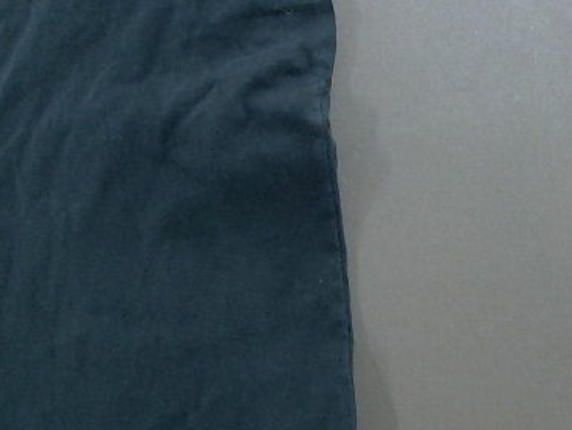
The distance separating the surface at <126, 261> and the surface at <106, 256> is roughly 10 millimetres.
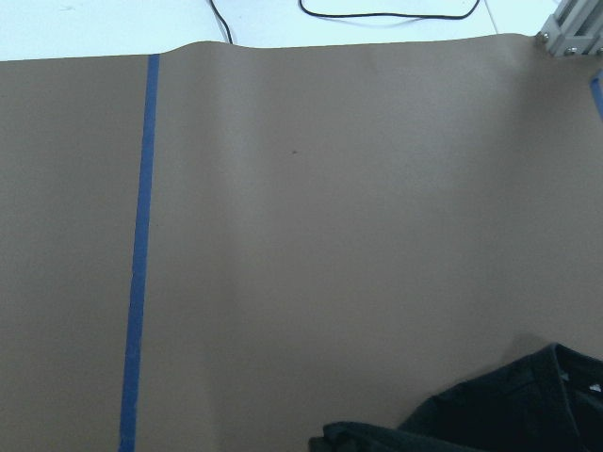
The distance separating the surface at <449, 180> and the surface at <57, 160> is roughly 319 millimetres.
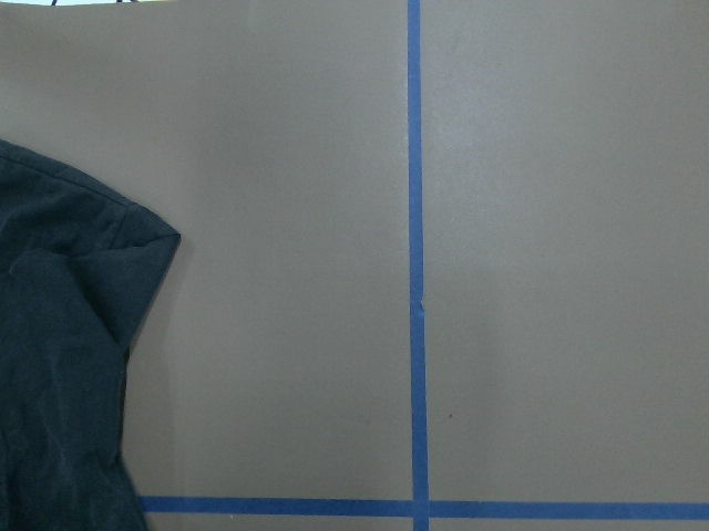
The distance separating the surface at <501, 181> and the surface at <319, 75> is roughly 168 millimetres.
